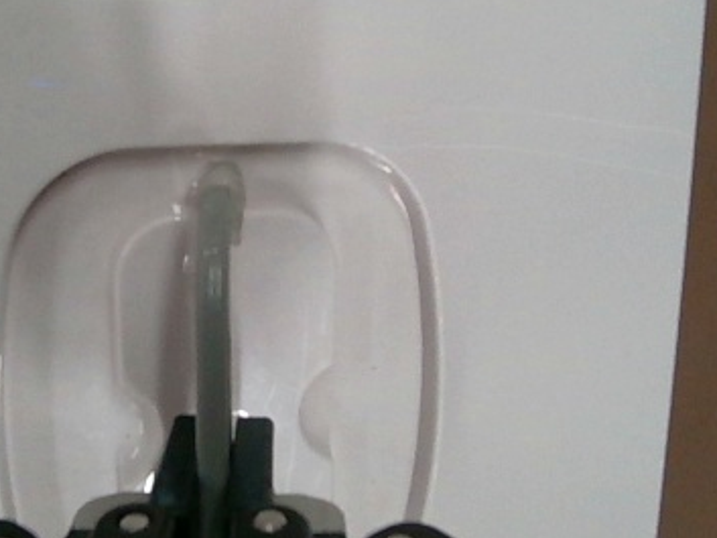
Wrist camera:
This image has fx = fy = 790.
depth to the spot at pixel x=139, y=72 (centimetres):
14.6
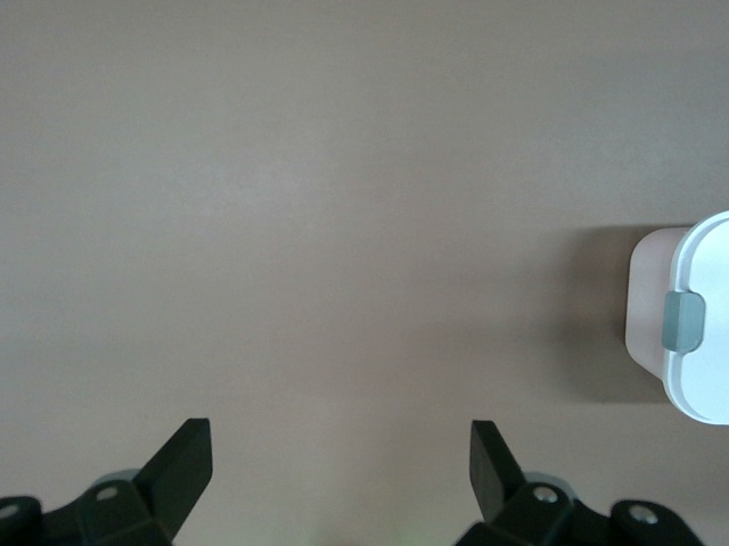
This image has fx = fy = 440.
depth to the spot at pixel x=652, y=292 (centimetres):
53.1
